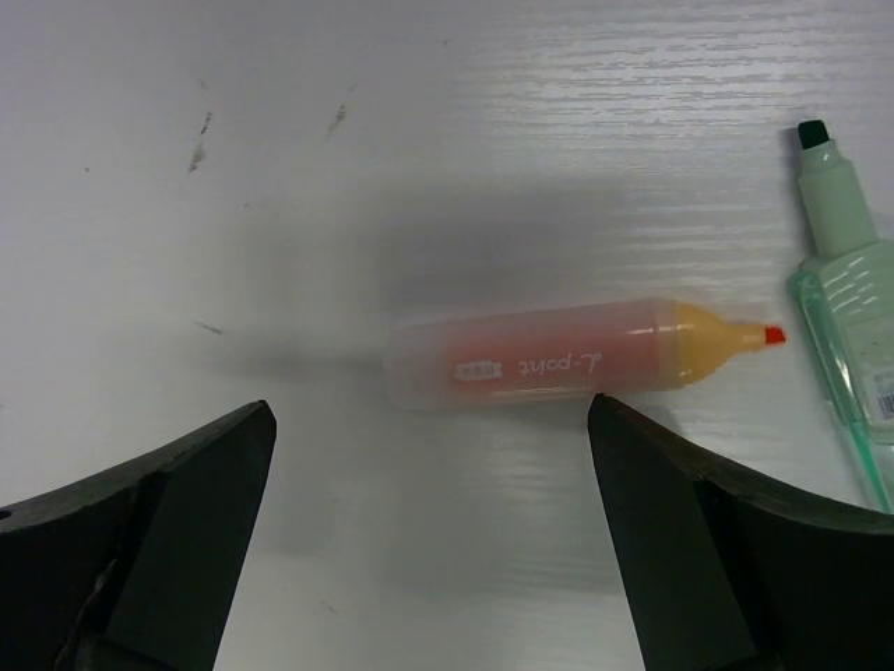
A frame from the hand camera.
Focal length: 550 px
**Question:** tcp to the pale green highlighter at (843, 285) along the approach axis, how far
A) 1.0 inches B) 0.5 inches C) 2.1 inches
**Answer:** B) 0.5 inches

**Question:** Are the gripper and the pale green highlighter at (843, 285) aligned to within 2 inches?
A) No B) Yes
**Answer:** A) No

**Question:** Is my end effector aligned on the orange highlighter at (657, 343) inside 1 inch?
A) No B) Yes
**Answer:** A) No

